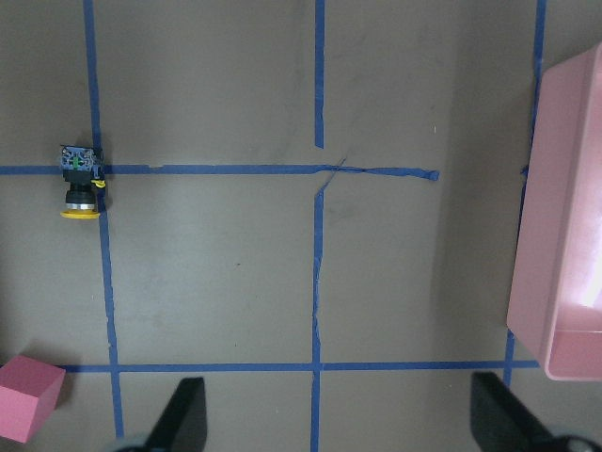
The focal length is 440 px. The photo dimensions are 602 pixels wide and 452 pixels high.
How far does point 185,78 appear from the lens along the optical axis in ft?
1.529

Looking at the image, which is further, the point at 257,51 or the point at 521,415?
the point at 257,51

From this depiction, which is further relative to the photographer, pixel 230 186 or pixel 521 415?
pixel 230 186

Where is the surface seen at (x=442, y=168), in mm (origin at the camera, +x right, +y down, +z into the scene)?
(157, -67, 488)

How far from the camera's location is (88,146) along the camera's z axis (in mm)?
477

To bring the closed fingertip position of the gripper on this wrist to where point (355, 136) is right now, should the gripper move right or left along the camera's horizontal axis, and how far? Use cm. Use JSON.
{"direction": "right", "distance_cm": 4.6}

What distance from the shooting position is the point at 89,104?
1.538ft

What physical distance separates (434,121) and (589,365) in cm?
30.4

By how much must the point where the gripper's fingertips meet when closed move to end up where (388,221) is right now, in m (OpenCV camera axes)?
(0.087, -0.064, 0.338)

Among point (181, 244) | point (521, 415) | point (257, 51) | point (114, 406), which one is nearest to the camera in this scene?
point (521, 415)

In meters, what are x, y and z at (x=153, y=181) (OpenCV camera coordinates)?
(-0.165, -0.051, 0.485)

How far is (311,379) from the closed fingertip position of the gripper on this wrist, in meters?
0.391

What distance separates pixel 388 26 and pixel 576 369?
40.4 centimetres

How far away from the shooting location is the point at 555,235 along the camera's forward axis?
42.4 cm

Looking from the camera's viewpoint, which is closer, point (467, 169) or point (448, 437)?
point (467, 169)

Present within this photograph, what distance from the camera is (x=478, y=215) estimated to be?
0.499 metres

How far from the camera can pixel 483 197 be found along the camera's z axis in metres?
0.495

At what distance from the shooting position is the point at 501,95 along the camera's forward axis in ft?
1.560

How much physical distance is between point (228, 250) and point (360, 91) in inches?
9.04

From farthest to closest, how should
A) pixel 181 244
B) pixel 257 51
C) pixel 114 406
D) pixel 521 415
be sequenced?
pixel 114 406, pixel 181 244, pixel 257 51, pixel 521 415

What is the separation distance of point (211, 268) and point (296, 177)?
0.144 metres

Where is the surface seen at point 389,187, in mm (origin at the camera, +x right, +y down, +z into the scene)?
(99, -45, 491)

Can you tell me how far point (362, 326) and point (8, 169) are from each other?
437 millimetres

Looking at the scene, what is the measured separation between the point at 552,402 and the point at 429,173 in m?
0.330

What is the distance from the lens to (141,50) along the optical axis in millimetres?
460

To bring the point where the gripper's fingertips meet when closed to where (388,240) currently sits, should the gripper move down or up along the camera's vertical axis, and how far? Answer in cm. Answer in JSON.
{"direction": "up", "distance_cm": 4.3}

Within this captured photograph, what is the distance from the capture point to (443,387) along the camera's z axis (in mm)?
535
